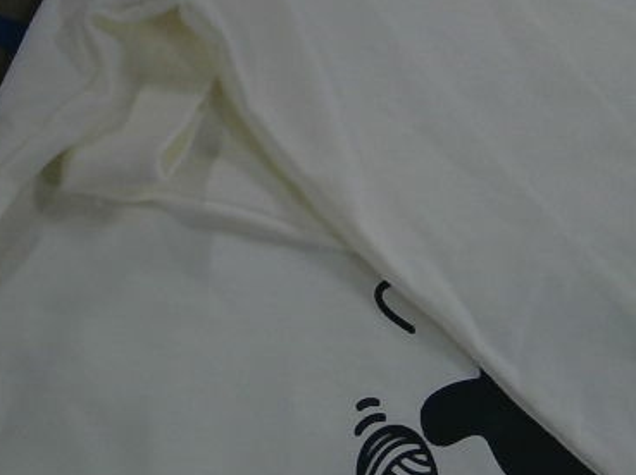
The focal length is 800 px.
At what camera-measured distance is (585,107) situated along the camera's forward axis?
34.5 centimetres

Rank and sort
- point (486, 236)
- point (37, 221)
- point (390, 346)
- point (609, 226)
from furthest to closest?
point (609, 226), point (486, 236), point (390, 346), point (37, 221)

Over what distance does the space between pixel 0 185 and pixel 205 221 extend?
2.39 inches

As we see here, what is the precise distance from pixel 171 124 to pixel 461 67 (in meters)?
0.125

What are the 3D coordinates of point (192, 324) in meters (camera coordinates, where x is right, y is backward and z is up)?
(-0.037, -0.231, -0.025)

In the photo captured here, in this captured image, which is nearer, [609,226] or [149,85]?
[149,85]

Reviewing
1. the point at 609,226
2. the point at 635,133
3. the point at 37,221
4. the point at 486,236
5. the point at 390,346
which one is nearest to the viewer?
the point at 37,221

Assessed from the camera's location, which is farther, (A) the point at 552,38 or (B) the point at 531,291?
(A) the point at 552,38

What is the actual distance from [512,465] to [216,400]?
0.366 ft

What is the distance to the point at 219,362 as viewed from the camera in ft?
0.764

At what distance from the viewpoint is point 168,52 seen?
0.818ft

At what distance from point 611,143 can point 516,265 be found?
85 mm

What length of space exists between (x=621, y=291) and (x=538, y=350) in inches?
2.12

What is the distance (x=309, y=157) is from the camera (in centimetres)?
26.5

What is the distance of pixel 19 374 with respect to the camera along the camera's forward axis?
0.203 metres

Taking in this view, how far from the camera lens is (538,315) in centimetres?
29.8

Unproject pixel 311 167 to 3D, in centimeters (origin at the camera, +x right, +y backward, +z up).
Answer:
(-0.2, -26.4, 2.3)

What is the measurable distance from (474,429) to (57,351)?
0.467ft

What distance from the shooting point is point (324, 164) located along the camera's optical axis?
0.876 feet

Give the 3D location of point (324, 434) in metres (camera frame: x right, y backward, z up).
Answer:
(0.002, -0.244, -0.060)

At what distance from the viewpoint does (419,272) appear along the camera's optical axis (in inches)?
10.81

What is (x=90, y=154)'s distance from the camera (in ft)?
0.747

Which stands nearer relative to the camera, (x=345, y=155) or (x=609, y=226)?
(x=345, y=155)
